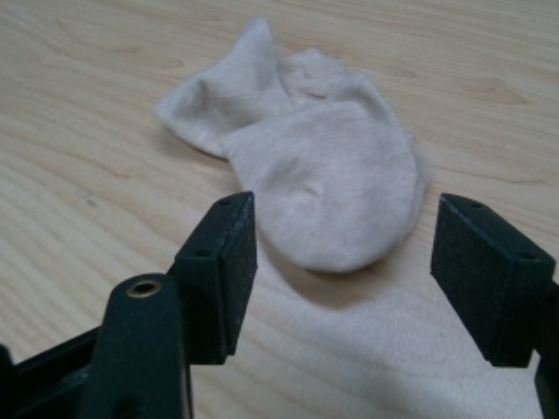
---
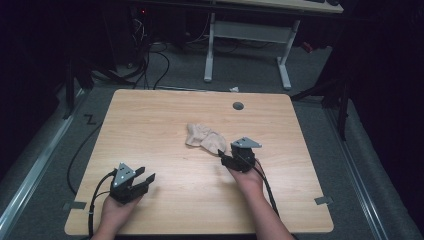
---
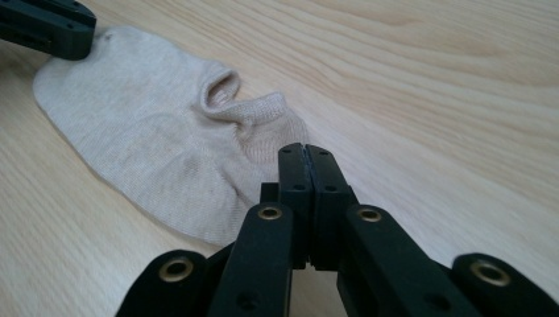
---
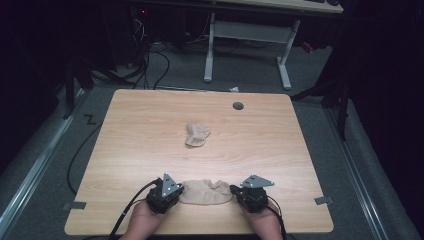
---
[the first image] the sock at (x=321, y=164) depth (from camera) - 17 centimetres.
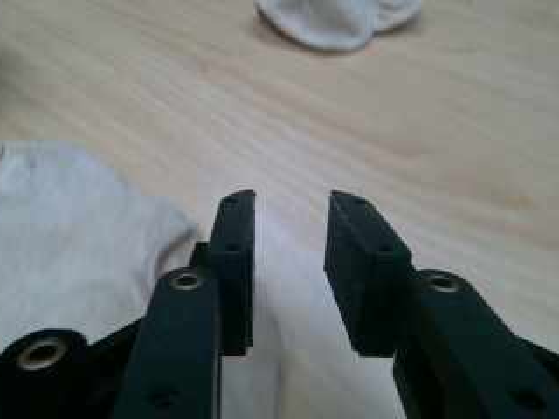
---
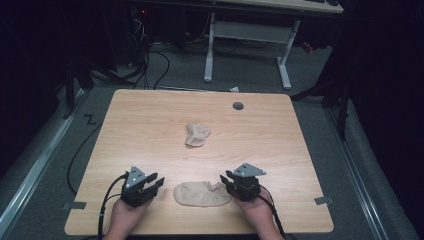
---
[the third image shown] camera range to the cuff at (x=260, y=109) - 12 centimetres.
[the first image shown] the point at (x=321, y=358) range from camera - 13 centimetres.
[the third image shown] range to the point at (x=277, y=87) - 15 centimetres.
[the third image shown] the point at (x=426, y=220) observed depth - 11 centimetres.
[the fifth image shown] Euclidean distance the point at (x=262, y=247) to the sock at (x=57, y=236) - 9 centimetres.
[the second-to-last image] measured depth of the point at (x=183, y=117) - 20 centimetres.
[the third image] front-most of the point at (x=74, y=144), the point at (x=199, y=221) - The point at (x=199, y=221).
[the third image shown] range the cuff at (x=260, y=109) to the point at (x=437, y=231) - 9 centimetres.
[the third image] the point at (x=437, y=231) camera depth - 11 centimetres.
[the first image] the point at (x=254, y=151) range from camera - 17 centimetres.
